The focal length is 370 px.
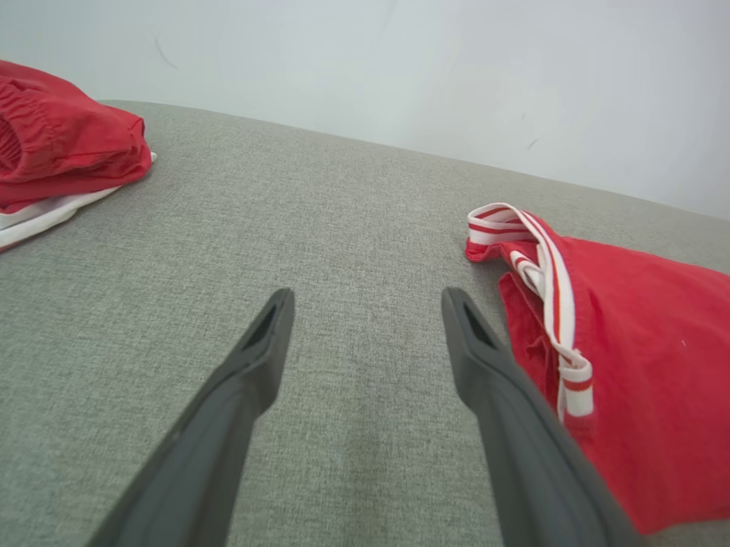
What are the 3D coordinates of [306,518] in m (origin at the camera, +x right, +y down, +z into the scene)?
(-0.020, 0.086, 0.122)

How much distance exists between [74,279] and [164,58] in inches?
18.85

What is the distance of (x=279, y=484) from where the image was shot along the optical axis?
0.420 ft

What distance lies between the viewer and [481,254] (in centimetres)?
23.1

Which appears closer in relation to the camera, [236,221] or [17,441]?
[17,441]

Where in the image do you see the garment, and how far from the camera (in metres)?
[658,365], 0.166 metres

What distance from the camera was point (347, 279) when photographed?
204 mm

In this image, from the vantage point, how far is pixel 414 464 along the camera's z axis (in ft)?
0.461

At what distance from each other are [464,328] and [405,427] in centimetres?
8.1

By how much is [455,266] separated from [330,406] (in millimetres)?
121

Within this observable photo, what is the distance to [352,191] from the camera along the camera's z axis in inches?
10.99

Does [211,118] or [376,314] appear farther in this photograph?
[211,118]

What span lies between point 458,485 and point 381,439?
34mm

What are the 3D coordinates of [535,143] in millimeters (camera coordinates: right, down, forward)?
(262, -200, 568)

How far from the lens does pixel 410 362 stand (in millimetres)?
172

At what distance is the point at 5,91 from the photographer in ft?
0.520

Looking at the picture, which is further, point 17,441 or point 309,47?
point 309,47

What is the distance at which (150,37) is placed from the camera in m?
0.499
